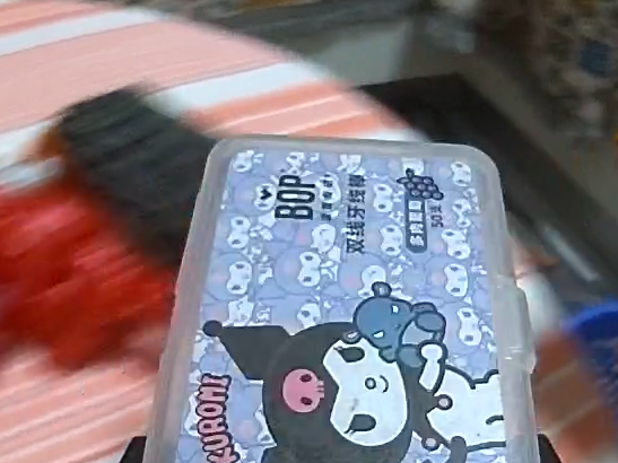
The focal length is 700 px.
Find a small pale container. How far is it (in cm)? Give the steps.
Location: (345, 424)
Endpoints: (161, 374), (530, 386)
Size in the image = √((530 − 161)² + (386 − 374)²) = 369 px
Real size ≈ 5.6 cm
Distance = focal length × real size / size in the image = 700 × 5.6 / 369 = 10.6 cm
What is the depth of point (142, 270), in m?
0.217
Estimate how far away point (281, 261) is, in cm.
11.5
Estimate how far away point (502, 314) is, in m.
0.110
